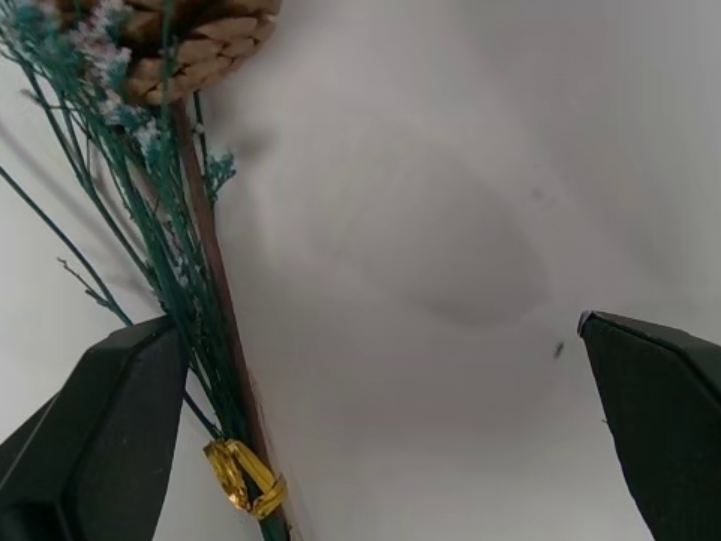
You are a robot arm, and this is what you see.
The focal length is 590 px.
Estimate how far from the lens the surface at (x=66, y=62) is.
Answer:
3.6 inches
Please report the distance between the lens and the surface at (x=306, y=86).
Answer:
4.6 inches
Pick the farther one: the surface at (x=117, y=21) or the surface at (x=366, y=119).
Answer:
the surface at (x=366, y=119)
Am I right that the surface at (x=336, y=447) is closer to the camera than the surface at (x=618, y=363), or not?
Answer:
nope
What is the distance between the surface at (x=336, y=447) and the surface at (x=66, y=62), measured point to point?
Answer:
3.4 inches
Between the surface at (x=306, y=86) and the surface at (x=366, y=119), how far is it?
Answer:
0.5 inches
